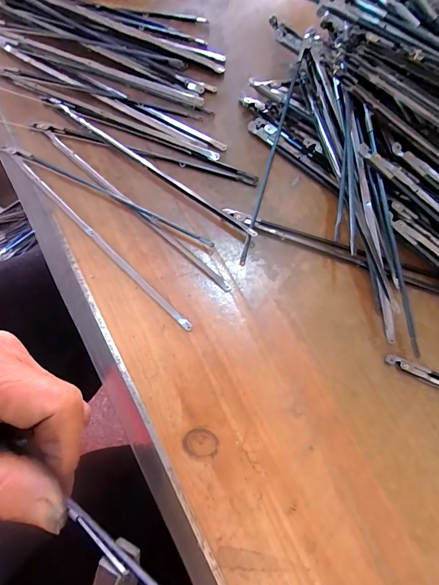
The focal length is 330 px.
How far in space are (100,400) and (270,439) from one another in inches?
26.42

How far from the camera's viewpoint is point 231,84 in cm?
26.0

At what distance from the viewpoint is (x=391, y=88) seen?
8.50 inches

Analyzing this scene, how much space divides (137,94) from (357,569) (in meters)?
0.34

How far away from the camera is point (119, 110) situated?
0.24 metres

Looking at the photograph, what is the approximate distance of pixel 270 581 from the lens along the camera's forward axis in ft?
0.60

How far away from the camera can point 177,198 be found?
233mm

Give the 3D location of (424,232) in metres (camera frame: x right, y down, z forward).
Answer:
(0.132, -0.039, 0.213)

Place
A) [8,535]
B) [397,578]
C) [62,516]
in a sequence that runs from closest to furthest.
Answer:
[62,516], [397,578], [8,535]

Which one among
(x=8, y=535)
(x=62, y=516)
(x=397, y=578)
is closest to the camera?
(x=62, y=516)

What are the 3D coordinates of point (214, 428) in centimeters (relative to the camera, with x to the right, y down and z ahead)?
(-0.3, 8.3, 20.1)

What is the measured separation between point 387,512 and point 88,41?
0.38 m

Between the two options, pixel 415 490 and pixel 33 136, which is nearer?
pixel 415 490

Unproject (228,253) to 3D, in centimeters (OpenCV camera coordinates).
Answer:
(0.6, -2.6, 22.4)

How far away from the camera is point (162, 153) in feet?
0.80

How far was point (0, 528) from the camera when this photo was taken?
0.772 ft

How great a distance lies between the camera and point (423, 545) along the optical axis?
18.6cm

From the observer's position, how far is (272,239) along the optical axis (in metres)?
0.23

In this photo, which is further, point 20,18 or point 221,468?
point 20,18

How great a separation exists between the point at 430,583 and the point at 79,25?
0.44 meters

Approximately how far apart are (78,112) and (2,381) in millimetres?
206

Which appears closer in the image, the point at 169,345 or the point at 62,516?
the point at 62,516

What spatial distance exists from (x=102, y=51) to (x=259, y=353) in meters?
0.25
